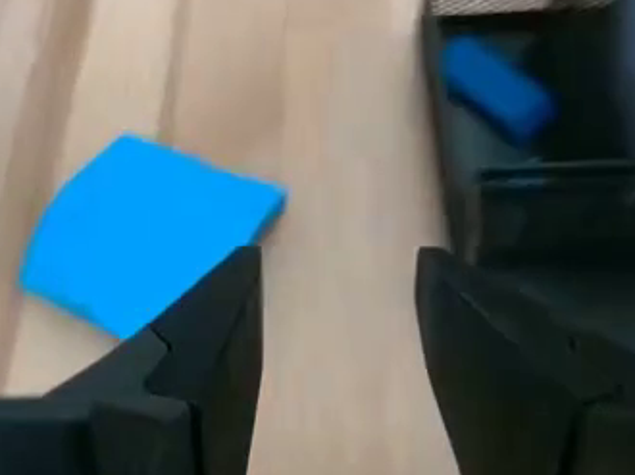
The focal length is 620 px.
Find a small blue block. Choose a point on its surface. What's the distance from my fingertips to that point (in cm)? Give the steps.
Where the fingertips would meet: at (336, 269), depth: about 10.9 cm
Small blue block: at (151, 216), depth: about 22.3 cm
Forward = object depth - fingertip depth = 22.3 - 10.9 = 11.4 cm
Right of the fingertips: about -5.5 cm
Down from the fingertips: about 0.0 cm
Total distance = sqrt(forward^2 + right^2 + down^2) = sqrt(11.4^2 + (-5.5)^2 + 0.0^2) = 12.7 cm
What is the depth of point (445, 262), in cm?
9.7
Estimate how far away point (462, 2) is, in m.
0.255
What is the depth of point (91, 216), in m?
0.226
